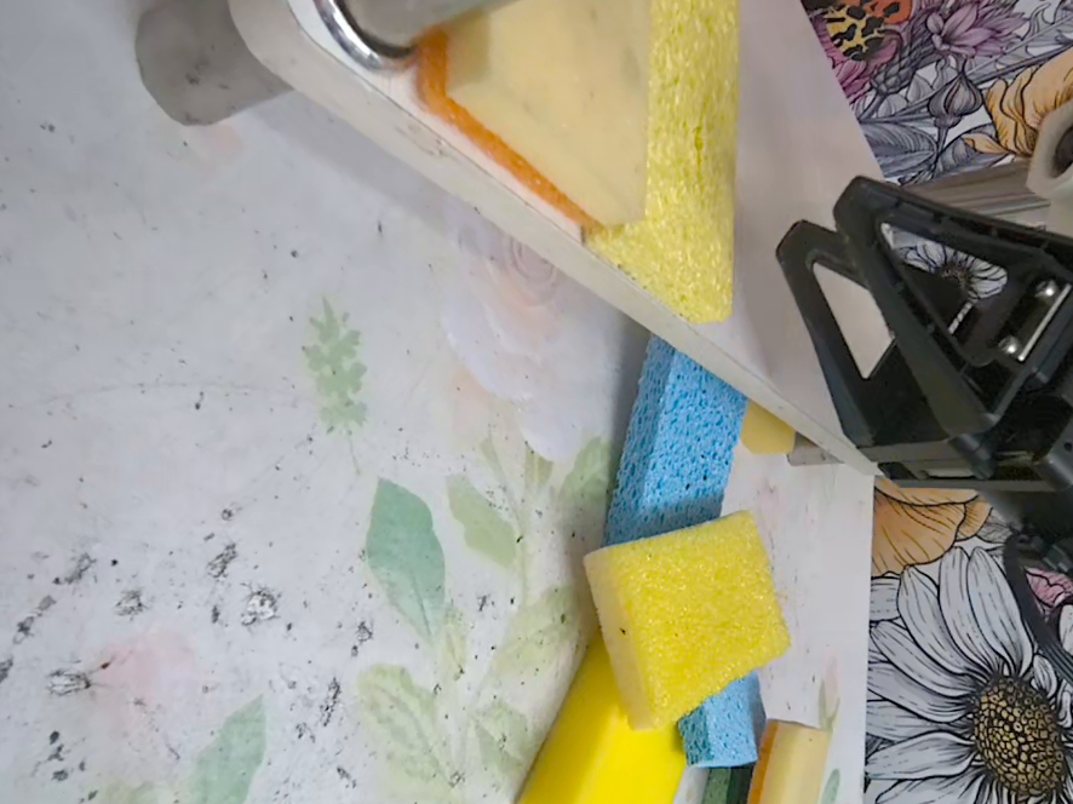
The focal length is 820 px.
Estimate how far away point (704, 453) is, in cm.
40.0
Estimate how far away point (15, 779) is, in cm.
17.0
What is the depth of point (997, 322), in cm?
26.1
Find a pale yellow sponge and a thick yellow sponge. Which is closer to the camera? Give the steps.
Pale yellow sponge: pixel (671, 251), depth ≈ 25.8 cm
Thick yellow sponge: pixel (687, 604), depth ≈ 34.7 cm
Depths: 25.8 < 34.7
Answer: pale yellow sponge
